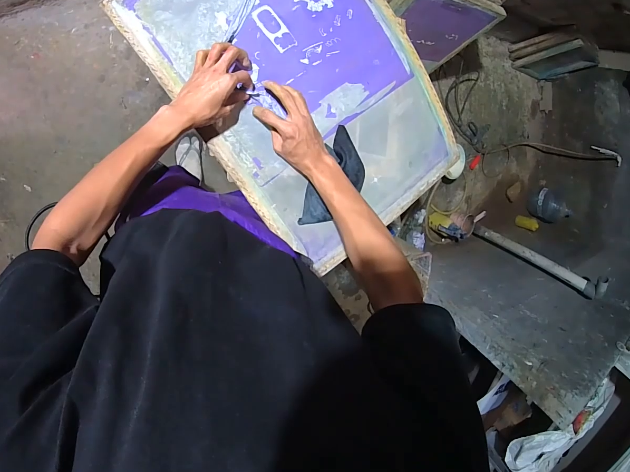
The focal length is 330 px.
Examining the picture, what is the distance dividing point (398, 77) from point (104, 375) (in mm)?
647

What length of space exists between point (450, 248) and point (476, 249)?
0.587 ft

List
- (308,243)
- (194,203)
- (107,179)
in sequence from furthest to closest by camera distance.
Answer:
(308,243)
(194,203)
(107,179)

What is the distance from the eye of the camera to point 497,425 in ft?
7.997

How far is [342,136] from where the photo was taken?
0.563m

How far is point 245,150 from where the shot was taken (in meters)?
0.512

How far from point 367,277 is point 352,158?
23.2 centimetres

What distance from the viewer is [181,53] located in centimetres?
41.5

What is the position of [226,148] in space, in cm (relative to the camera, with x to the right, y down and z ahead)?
(-14.0, -14.3, 49.8)

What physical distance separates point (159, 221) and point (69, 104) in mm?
1060

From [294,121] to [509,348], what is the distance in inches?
47.63

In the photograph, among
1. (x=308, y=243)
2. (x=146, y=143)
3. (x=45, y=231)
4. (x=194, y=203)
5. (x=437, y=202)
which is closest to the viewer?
(x=45, y=231)

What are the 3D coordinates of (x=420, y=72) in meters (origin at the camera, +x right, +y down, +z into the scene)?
(0.234, -0.325, 0.584)

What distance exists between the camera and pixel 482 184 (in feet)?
6.676

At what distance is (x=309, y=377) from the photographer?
0.746ft

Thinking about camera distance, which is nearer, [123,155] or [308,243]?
[123,155]

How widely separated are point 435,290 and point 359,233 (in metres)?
1.251

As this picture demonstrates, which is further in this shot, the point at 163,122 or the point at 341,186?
the point at 341,186

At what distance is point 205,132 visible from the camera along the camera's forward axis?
18.87 inches

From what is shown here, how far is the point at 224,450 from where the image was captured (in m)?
0.147

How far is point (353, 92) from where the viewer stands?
544mm

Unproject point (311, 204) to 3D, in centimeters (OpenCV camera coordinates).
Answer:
(-0.6, -5.7, 58.6)

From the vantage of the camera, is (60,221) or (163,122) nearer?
(60,221)
